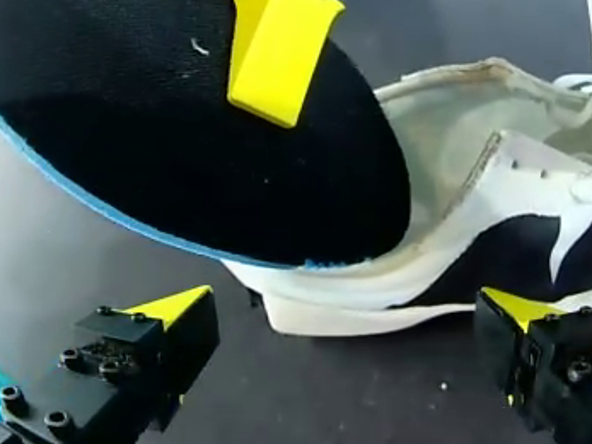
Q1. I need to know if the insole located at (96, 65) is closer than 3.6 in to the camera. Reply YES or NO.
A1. YES

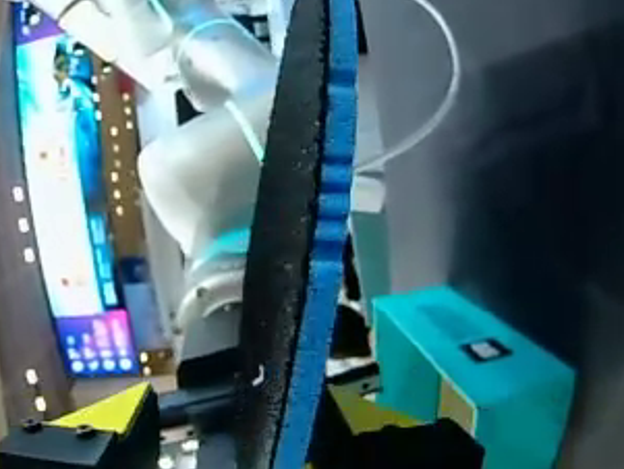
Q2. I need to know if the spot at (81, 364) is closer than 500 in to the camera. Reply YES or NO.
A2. YES

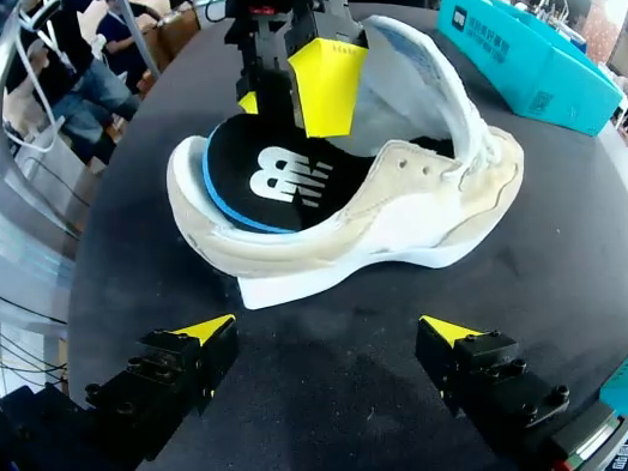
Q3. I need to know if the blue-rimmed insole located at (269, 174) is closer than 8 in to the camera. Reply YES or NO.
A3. YES

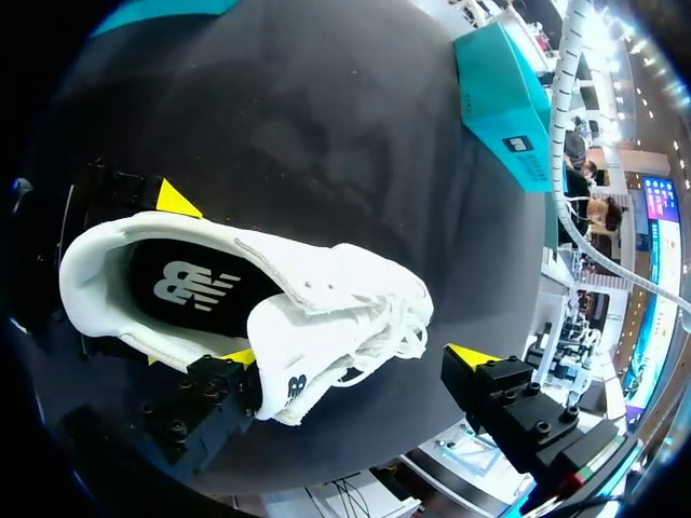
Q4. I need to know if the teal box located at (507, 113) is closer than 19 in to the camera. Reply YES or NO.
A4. YES

